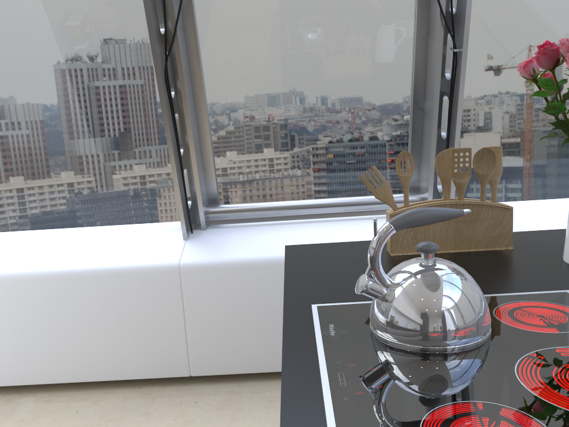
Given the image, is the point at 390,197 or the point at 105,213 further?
the point at 105,213

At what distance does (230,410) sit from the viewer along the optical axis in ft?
7.71

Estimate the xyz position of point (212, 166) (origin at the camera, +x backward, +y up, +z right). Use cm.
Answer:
(-281, 25, -39)

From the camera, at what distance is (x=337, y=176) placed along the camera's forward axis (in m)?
2.87

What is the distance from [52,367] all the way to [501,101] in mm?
2635

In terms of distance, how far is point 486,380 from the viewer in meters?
0.78

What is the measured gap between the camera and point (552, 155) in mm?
2826

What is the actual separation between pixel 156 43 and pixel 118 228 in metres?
1.15

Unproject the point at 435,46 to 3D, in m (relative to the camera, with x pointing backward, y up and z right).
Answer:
(-2.40, 0.76, 0.69)

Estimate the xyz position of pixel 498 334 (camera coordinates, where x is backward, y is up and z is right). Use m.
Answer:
(-0.93, -0.22, 0.38)

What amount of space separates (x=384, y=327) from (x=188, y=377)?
1.99 meters

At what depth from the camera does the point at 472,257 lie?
4.78ft

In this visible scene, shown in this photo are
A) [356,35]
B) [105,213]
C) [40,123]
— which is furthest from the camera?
[105,213]

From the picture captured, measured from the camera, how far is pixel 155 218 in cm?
297

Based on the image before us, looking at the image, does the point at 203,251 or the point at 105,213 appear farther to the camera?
the point at 105,213

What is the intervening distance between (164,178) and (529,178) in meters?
2.01

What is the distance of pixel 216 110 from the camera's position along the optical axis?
270 centimetres

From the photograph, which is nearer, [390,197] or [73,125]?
[390,197]

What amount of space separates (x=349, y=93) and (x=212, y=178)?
0.86 meters

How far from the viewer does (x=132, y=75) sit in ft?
8.60

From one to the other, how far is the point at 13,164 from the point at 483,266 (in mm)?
2497

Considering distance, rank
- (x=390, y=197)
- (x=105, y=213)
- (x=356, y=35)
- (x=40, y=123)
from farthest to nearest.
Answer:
(x=105, y=213)
(x=40, y=123)
(x=356, y=35)
(x=390, y=197)

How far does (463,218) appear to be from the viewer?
151 cm
